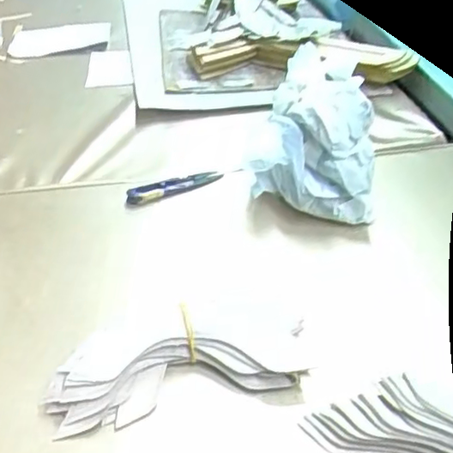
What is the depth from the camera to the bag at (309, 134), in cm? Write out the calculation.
Opposite edges: (309, 42), (309, 215)
Physical size across the line of sight ~ 16.6 cm
Apparent size = 215 - 42 = 173 px
Focal length ~ 610 px
Distance from the camera = focal length * physical size / apparent size = 610 * 16.6 / 173 = 58.5 cm
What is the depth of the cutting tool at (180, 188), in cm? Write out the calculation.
Opposite edges: (126, 200), (223, 172)
Physical size across the line of sight ~ 10.0 cm
Apparent size = sqrt((223 - 126)**2 + (200 - 172)**2) = 101 px
Distance from the camera = focal length * physical size / apparent size = 610 * 10.0 / 101 = 60.4 cm
